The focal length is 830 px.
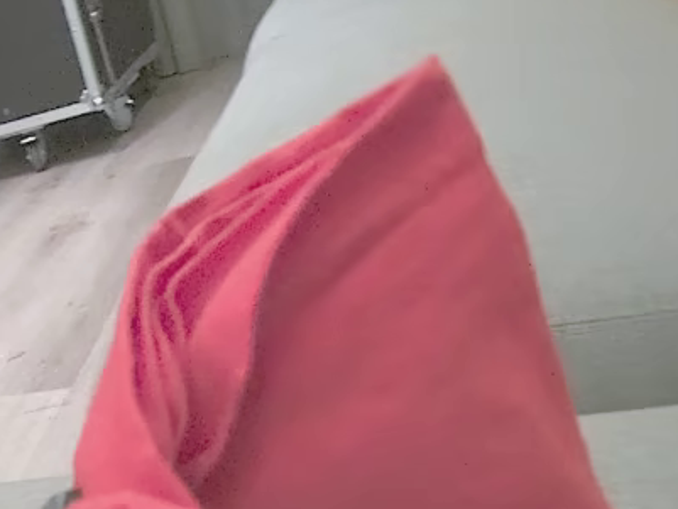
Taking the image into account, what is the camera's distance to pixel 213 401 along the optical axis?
0.106 meters

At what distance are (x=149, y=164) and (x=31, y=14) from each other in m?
0.552

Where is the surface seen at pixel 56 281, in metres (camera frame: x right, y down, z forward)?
(-0.565, 0.039, 1.666)

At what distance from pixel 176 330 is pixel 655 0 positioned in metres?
1.058

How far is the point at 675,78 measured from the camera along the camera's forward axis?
780 mm

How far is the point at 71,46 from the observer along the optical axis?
7.995ft

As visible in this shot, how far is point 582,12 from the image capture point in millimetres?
1078

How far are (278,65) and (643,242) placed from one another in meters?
0.782

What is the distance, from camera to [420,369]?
0.383 feet

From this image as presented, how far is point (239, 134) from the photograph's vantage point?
94.2 centimetres

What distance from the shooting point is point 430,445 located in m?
0.115

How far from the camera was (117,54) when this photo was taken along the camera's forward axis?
269.2 centimetres

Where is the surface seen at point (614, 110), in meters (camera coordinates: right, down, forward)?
(0.194, -0.099, 0.724)

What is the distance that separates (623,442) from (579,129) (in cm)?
40.1

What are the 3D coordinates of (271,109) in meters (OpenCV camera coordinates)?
(-0.079, -0.159, 0.998)

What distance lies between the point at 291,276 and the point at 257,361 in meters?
0.013

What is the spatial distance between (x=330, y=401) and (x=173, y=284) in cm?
2.7

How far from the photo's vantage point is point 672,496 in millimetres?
296
